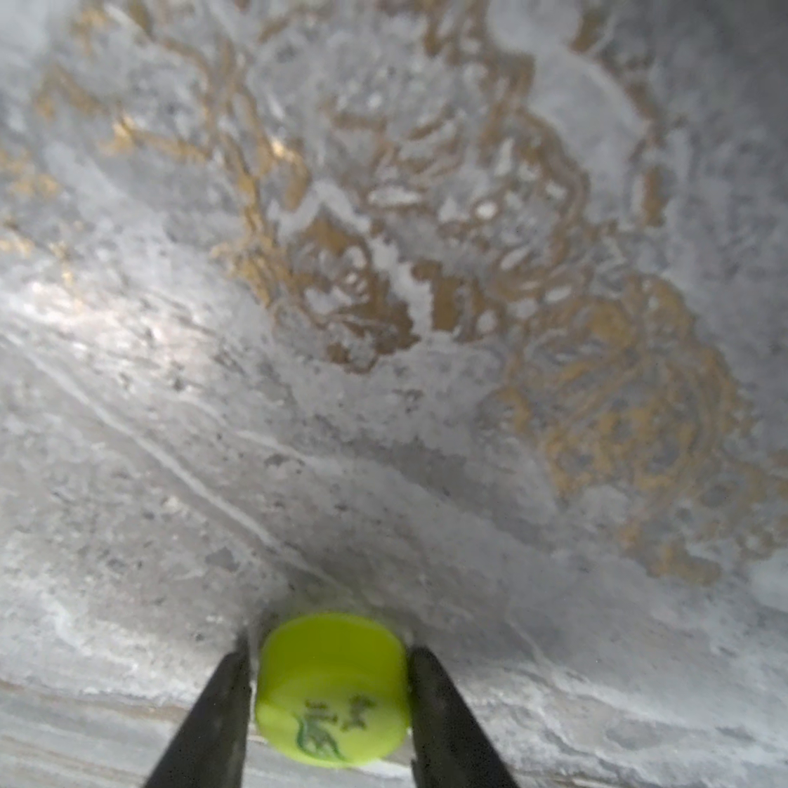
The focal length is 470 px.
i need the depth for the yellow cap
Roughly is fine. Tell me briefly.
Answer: It's 0.08 m away.
